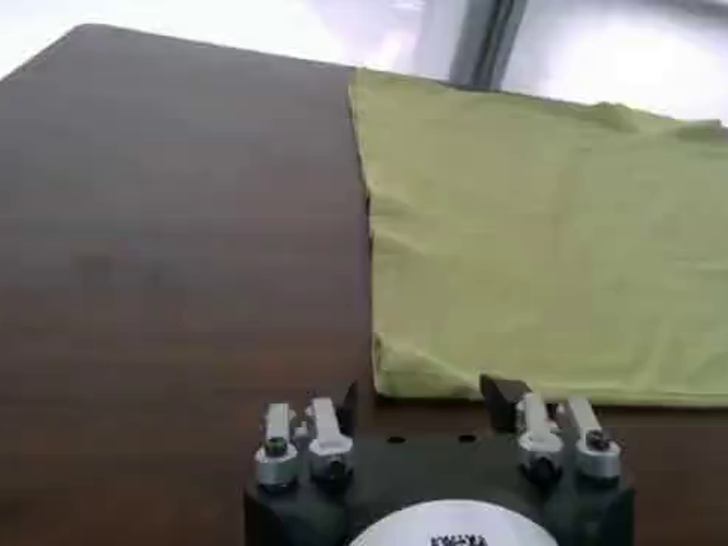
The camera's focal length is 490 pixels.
What's the as-the-crow-flies distance from the point at (525, 74) to the point at (48, 116) in millimetres?
Answer: 716 mm
What's the depth of the point at (586, 33) in this frame in millimetres?
Answer: 790 mm
Distance of the point at (438, 410) from camera < 500 mm?
Answer: yes
